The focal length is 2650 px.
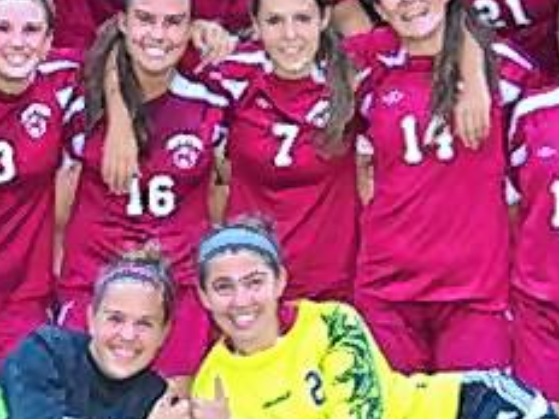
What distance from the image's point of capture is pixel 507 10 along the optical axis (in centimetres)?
635

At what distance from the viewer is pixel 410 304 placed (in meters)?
6.06

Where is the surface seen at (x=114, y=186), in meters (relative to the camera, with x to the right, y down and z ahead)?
(-0.38, -0.05, 6.14)

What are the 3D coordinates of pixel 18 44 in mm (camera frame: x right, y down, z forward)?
(-590, -373, 5964)

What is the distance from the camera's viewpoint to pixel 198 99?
20.2ft

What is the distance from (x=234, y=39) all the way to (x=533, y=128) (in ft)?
2.40

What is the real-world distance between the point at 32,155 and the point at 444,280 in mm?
987

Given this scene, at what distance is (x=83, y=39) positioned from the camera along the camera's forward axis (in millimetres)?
6518

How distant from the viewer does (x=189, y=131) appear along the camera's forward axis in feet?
20.2

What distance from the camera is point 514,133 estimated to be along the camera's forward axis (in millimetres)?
6071

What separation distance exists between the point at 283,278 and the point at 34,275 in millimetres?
884

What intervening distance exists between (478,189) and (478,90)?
229 mm

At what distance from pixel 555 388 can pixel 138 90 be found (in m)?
1.17

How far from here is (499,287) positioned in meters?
6.07

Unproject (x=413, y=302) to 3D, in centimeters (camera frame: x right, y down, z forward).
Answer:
(30, 21, 605)

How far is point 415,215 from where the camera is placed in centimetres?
602

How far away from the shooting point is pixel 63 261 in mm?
6294

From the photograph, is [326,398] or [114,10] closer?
[326,398]

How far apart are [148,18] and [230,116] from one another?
0.35m
